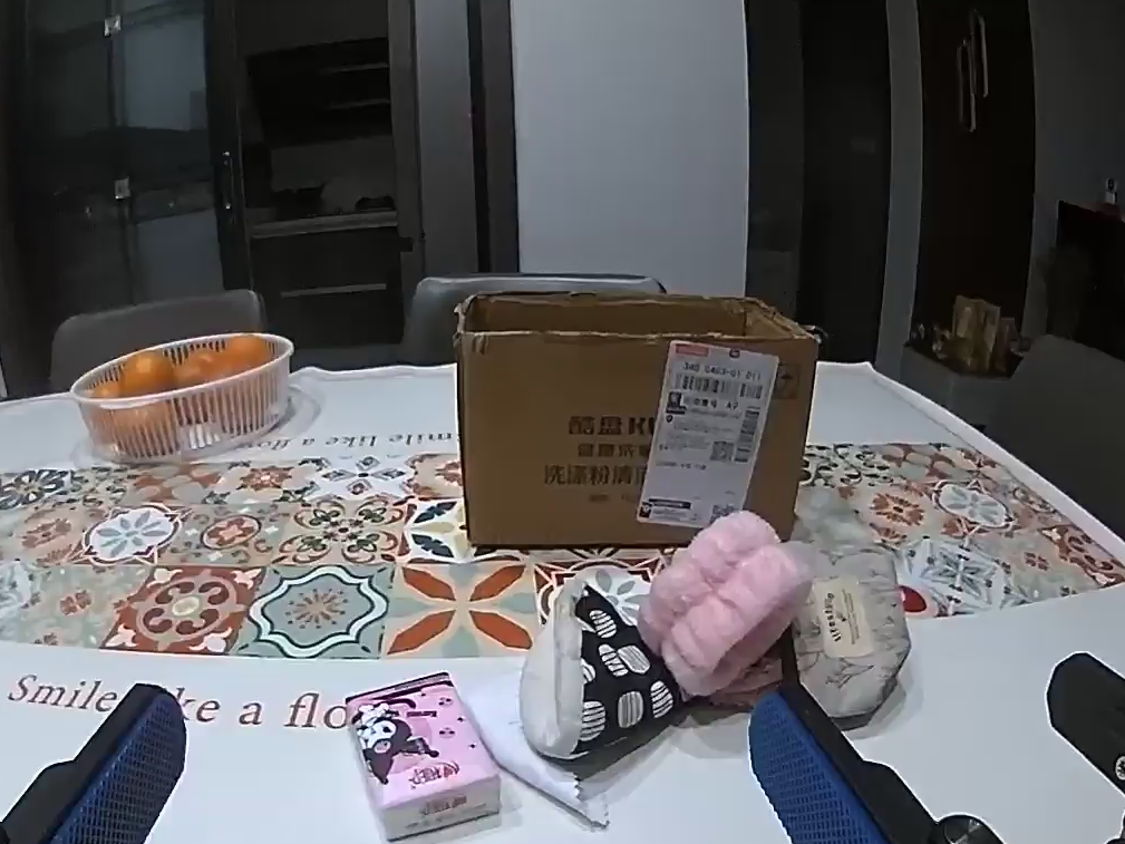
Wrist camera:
Edge to edge, the pink tissue pack at x=428, y=766 spans 0.051 m.
The camera depth at the pink tissue pack at x=428, y=766 is 0.269 m.
Measured from the camera, the cardboard box at x=576, y=454 is 0.435 m away.
